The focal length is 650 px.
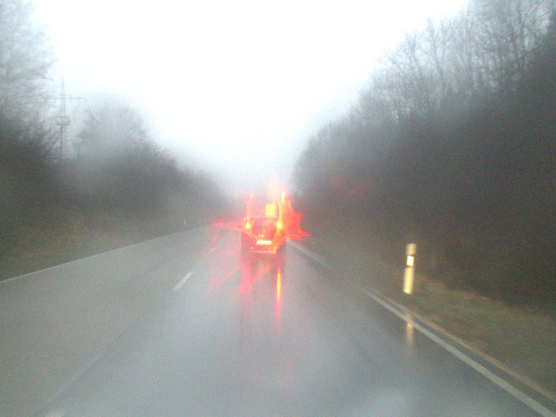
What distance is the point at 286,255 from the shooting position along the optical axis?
897 inches

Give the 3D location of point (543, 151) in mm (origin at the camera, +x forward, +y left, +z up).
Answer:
(15208, -6152, 1248)

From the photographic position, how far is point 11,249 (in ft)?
72.3

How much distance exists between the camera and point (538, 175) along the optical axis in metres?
18.0

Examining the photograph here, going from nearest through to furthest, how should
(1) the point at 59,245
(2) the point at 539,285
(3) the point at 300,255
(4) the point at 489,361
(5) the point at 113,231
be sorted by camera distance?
(4) the point at 489,361 < (2) the point at 539,285 < (3) the point at 300,255 < (1) the point at 59,245 < (5) the point at 113,231

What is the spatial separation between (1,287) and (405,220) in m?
8.43

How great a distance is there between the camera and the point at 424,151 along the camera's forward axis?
3579cm

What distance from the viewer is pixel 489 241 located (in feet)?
66.3

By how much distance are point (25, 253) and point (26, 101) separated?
1147 centimetres

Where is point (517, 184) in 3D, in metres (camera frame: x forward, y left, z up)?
(15.36, -5.62, 0.54)

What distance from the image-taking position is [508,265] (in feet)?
60.8

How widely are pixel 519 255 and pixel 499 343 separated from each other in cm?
1092

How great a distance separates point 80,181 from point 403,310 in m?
34.0

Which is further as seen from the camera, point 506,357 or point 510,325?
point 510,325

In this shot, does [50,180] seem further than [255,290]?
Yes

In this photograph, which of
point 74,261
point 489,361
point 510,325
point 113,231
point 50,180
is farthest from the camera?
point 113,231

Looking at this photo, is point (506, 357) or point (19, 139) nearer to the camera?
point (506, 357)

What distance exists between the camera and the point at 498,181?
603 inches

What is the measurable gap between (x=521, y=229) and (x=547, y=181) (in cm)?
429

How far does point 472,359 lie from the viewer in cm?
711

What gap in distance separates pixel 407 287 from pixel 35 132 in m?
23.6

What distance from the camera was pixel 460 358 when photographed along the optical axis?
7.41 metres

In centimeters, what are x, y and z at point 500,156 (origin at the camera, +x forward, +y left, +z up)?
(2633, -896, 199)
